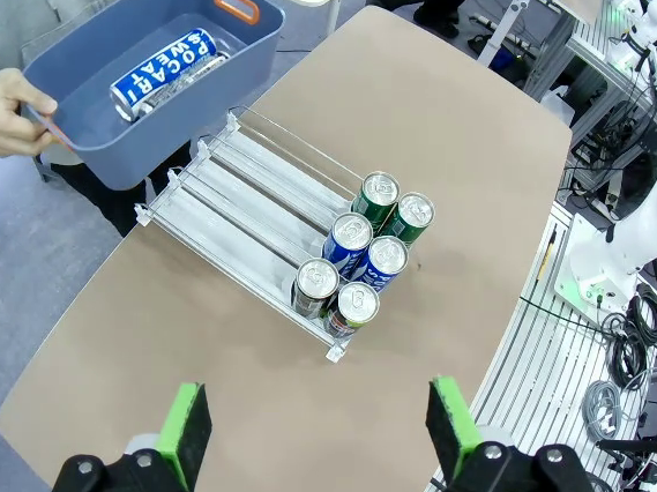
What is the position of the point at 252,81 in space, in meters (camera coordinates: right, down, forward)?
(-0.099, -0.216, 0.509)

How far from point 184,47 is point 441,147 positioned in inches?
19.99

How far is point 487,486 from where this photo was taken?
0.09 metres

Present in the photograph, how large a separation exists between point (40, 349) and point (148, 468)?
1.918 ft

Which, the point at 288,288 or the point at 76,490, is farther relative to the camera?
the point at 288,288

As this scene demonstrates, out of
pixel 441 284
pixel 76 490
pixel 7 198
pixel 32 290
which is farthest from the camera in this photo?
pixel 7 198

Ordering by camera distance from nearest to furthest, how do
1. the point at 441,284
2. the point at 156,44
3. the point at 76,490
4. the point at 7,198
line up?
the point at 76,490
the point at 156,44
the point at 441,284
the point at 7,198

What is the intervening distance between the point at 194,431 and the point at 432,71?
35.76 inches

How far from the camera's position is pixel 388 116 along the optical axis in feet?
2.56

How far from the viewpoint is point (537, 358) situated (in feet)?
2.58

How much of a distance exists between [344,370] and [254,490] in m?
0.22

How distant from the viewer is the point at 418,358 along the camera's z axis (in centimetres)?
61.0

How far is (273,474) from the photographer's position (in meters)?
0.51

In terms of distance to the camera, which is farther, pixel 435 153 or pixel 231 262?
pixel 435 153

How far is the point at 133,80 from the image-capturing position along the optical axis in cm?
43.9

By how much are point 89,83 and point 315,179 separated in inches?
15.44

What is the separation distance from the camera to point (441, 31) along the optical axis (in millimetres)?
2243

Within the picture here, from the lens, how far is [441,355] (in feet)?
2.03

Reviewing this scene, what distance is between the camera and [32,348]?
1259mm

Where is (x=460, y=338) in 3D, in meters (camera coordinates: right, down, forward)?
(0.211, 0.148, 0.632)

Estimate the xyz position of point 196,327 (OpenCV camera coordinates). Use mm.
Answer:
(-190, 117, 573)

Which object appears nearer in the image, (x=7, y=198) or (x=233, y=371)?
(x=233, y=371)

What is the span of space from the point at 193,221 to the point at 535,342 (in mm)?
720
